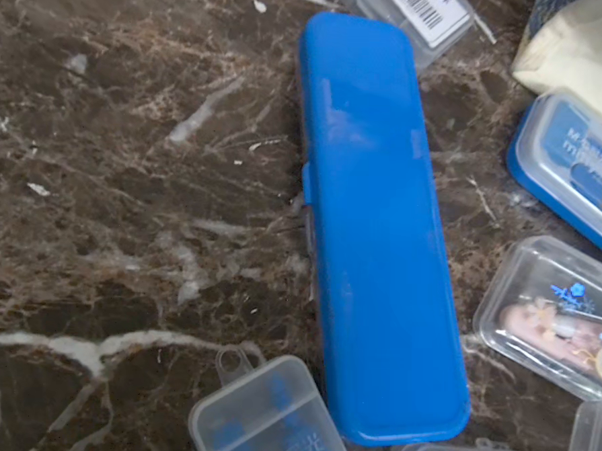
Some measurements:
Figure out the length of the blue case.
15.8 centimetres
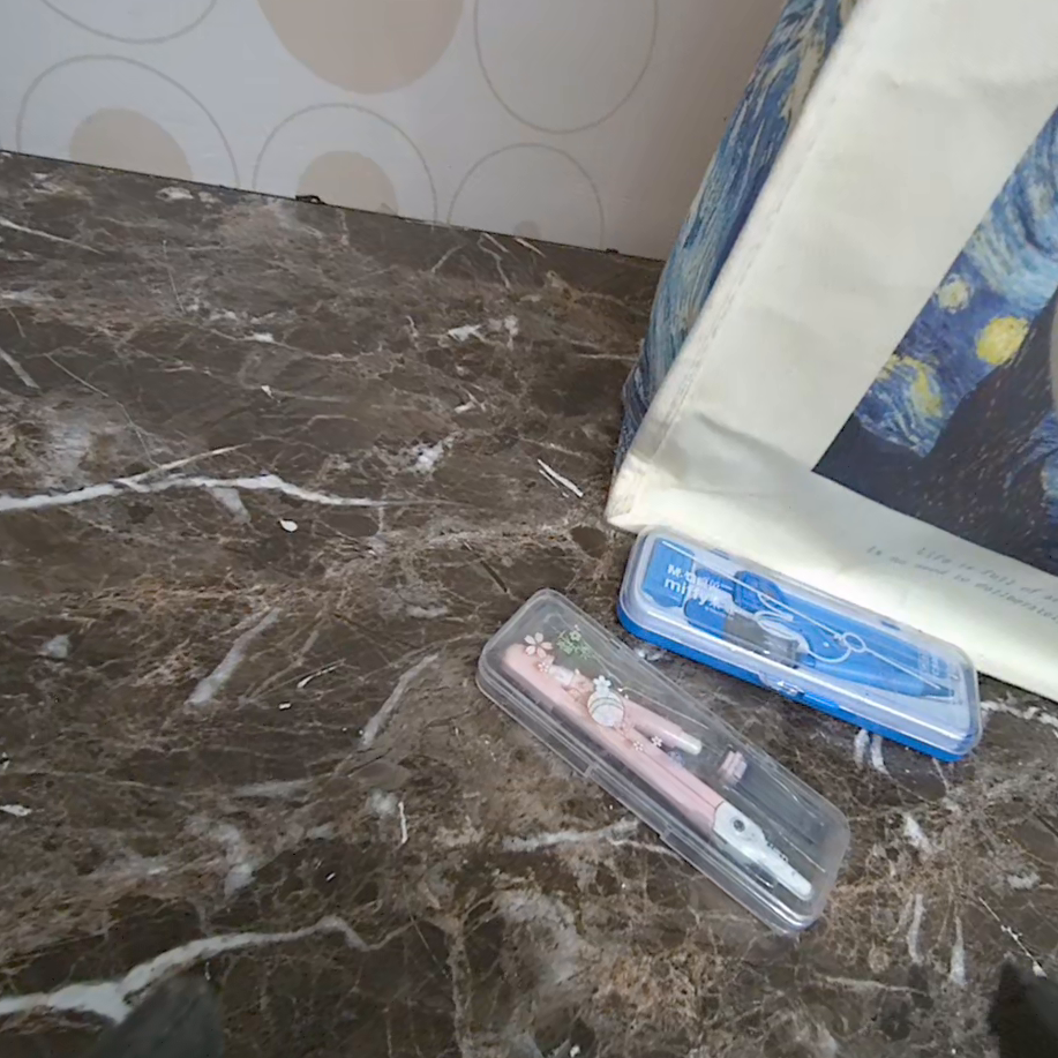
Figure out the length of the pink compass case near (660, 760).
13.9 centimetres
